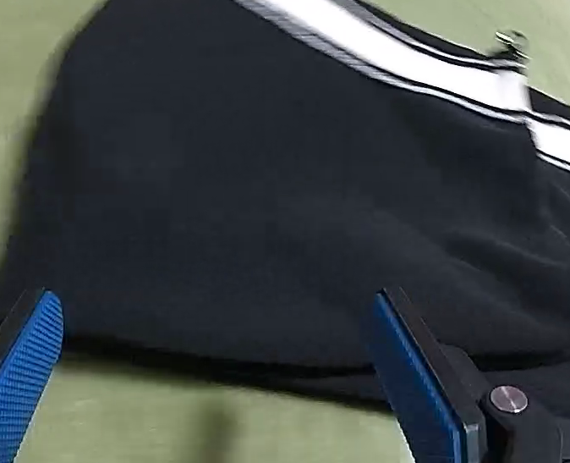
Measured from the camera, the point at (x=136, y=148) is 17.5 cm away.
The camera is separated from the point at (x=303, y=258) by 19.6 cm.
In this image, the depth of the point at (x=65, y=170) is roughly 15.8 cm.
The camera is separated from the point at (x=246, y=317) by 17.1 cm.
